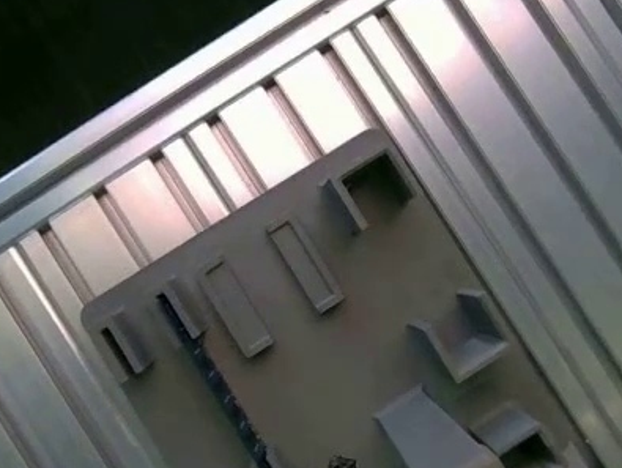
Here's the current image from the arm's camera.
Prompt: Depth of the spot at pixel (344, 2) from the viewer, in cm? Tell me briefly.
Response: Roughly 37.9 cm.

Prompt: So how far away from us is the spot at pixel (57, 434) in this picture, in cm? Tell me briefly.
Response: Estimated at 35.8 cm.

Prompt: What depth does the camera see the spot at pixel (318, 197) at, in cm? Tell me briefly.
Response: The depth is 36.4 cm.

